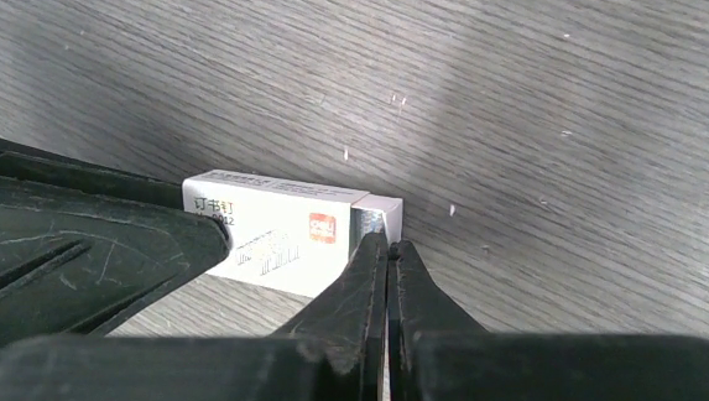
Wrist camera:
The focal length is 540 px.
[request] Can you tell how far the surface at (110, 86) is from the camera?
A: 18.5 centimetres B: 12.4 centimetres
[reply] A
[request] I want the one farther from the camera, the surface at (332, 78) or the surface at (88, 6).
A: the surface at (332, 78) B: the surface at (88, 6)
[reply] B
[request] How far is the surface at (332, 78) away from the surface at (15, 56)?
A: 20.0 centimetres B: 12.6 centimetres C: 50.4 centimetres D: 31.7 centimetres
[reply] B
[request] Please tell me the depth of the surface at (292, 292) as seen from the camera.
A: 8.6 centimetres B: 16.2 centimetres C: 4.6 centimetres
[reply] B
